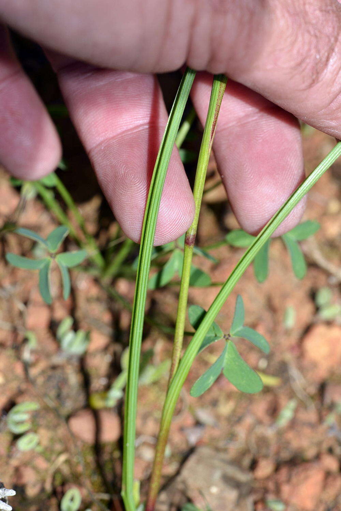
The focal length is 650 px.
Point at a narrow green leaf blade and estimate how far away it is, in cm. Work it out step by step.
Location: (208, 376)
Endpoints: (192, 396), (226, 346)
Apparent size = sqrt((226 - 192)**2 + (396 - 346)**2) = 60 px
Physical size ~ 1.6 cm
Depth = focal length * physical size / apparent size = 650 * 1.6 / 60 = 17.3 cm
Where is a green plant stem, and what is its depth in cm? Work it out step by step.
Location: (192, 228)
Endpoints: (150, 497), (217, 74)
Apparent size = sqrt((217 - 150)**2 + (497 - 74)**2) = 428 px
Physical size ~ 10.7 cm
Depth = focal length * physical size / apparent size = 650 * 10.7 / 428 = 16.2 cm
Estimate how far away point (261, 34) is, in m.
0.159
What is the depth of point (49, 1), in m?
0.141
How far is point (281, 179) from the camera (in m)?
0.195
